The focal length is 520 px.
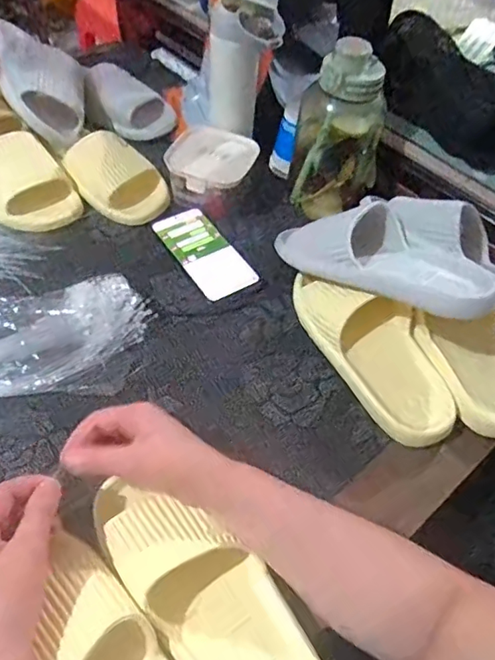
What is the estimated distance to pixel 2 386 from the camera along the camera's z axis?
51.8cm

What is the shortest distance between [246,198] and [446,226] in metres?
0.27

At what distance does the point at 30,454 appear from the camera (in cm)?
48.6

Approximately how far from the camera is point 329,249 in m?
0.57

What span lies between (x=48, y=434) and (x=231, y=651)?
254mm

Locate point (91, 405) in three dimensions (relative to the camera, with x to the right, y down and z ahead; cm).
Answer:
(-15.6, 7.5, 52.0)

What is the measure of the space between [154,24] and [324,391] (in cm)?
78.8

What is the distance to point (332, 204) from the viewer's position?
0.71 metres

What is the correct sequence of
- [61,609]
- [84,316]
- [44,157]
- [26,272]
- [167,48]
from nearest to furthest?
[61,609], [84,316], [26,272], [44,157], [167,48]

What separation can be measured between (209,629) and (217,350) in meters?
0.27

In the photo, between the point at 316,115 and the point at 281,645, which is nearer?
the point at 281,645

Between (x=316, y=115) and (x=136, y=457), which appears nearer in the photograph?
(x=136, y=457)

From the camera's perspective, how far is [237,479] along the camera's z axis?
41.7cm

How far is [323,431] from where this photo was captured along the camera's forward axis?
20.76 inches

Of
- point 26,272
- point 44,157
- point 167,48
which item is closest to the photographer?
point 26,272

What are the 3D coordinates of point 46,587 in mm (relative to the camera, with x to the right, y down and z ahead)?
(-140, 179, 362)

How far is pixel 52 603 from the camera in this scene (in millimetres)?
359

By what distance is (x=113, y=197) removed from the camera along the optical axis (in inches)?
26.98

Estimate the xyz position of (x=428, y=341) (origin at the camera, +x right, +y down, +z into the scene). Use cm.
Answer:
(19.8, 1.3, 57.0)

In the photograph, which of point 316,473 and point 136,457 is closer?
point 136,457

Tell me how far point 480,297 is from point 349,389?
6.26 inches

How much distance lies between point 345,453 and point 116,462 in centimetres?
23.0

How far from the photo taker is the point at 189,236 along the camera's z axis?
2.205 feet
